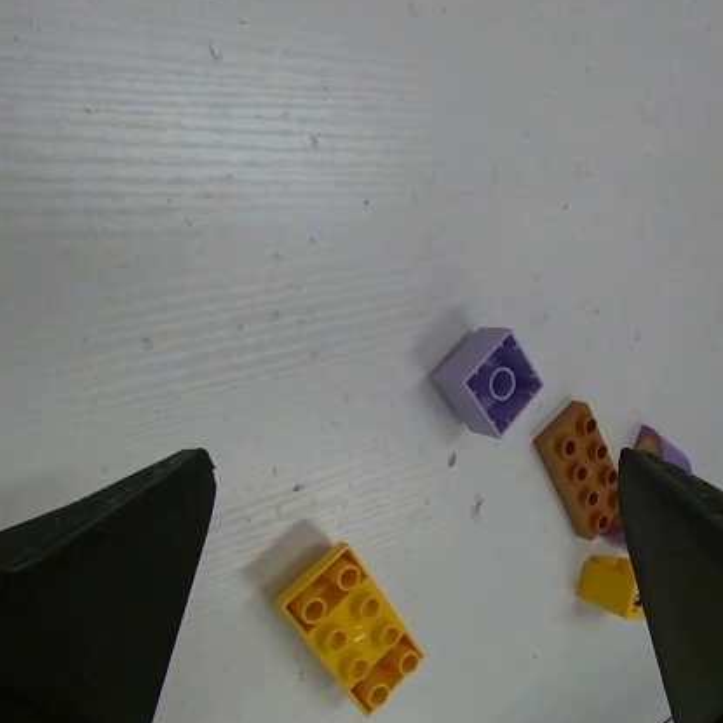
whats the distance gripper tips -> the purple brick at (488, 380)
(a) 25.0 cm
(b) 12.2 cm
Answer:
(b)
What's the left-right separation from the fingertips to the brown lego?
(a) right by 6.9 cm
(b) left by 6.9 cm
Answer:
(a)
